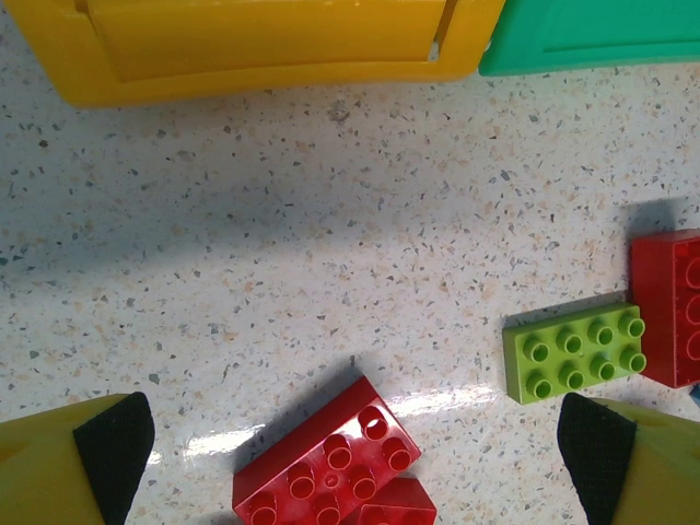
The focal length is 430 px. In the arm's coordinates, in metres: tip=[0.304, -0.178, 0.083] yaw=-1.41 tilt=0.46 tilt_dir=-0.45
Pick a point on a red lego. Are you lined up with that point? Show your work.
Red lego: pixel (334, 462)
Where the gripper would land: (305, 333)
Gap right in the image ~ 0.006 m
Gap up in the image ~ -0.042 m
Image right, in the arm's axes = (cos(yaw), sin(yaw)) = (cos(-1.41), sin(-1.41)) = (0.160, -0.987)
Image up, in the arm's axes = (-sin(yaw), cos(yaw)) = (0.987, 0.160)
Move = gap right * image right + gap up * image up = 0.006 * (0.160, -0.987) + (-0.042) * (0.987, 0.160) = (-0.040, -0.013) m
Target = tip + move = (0.304, -0.178) + (-0.040, -0.013) = (0.264, -0.191) m
Distance to move = sqrt((-0.040)**2 + (-0.013)**2) = 0.042 m
Lined up (within 0.02 m)? 0.042 >= 0.02, so no
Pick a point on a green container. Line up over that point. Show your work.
Green container: pixel (540, 35)
Where the gripper would land: (305, 333)
Gap right in the image ~ 0.063 m
Gap up in the image ~ 0.097 m
Image right, in the arm's axes = (cos(yaw), sin(yaw)) = (cos(-1.41), sin(-1.41)) = (0.160, -0.987)
Image up, in the arm's axes = (-sin(yaw), cos(yaw)) = (0.987, 0.160)
Move = gap right * image right + gap up * image up = 0.063 * (0.160, -0.987) + 0.097 * (0.987, 0.160) = (0.106, -0.047) m
Target = tip + move = (0.304, -0.178) + (0.106, -0.047) = (0.410, -0.225) m
Distance to move = sqrt(0.106**2 + (-0.047)**2) = 0.116 m
Lined up before the move (within 0.02 m)? 0.116 >= 0.02, so no
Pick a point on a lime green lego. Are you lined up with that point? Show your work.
Lime green lego: pixel (562, 354)
Where the gripper would land: (305, 333)
Gap right in the image ~ 0.108 m
Gap up in the image ~ -0.014 m
Image right, in the arm's axes = (cos(yaw), sin(yaw)) = (cos(-1.41), sin(-1.41)) = (0.160, -0.987)
Image up, in the arm's axes = (-sin(yaw), cos(yaw)) = (0.987, 0.160)
Move = gap right * image right + gap up * image up = 0.108 * (0.160, -0.987) + (-0.014) * (0.987, 0.160) = (0.003, -0.109) m
Target = tip + move = (0.304, -0.178) + (0.003, -0.109) = (0.307, -0.287) m
Distance to move = sqrt(0.003**2 + (-0.109)**2) = 0.109 m
Lined up (within 0.02 m)? 0.109 >= 0.02, so no
